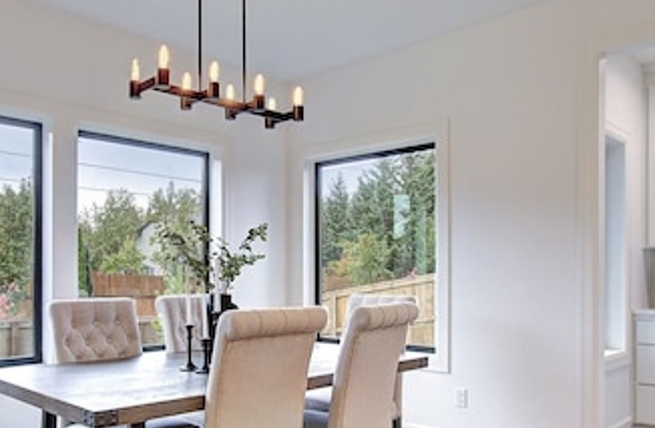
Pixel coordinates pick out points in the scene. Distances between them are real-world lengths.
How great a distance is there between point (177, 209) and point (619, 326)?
3.36 m

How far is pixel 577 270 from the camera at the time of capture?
3728 millimetres

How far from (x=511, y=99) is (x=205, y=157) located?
2193 millimetres

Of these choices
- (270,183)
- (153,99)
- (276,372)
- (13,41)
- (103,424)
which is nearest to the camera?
(103,424)

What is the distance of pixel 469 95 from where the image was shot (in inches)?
170

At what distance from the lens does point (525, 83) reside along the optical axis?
4.07m

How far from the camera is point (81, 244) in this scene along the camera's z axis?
3859 mm

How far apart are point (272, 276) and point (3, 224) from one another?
7.12ft

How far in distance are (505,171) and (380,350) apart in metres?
1.94

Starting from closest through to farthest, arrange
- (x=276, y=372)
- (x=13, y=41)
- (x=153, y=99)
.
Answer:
(x=276, y=372) < (x=13, y=41) < (x=153, y=99)

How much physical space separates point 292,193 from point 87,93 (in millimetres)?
1905

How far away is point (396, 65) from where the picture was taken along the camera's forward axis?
15.4 ft

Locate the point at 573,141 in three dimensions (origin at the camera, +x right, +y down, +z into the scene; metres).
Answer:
(1.40, -0.39, 3.84)

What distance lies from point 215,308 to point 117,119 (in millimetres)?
1775

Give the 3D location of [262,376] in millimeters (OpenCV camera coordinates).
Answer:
(-228, 561, 2046)

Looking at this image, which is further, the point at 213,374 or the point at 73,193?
the point at 73,193

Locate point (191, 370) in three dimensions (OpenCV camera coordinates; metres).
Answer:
(-0.59, 0.68, 2.56)

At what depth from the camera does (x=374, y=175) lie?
195 inches

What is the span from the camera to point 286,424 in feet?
7.21

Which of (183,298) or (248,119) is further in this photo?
(248,119)

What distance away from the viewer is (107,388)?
2.14 m

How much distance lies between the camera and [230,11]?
393cm

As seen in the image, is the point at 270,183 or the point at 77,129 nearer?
the point at 77,129
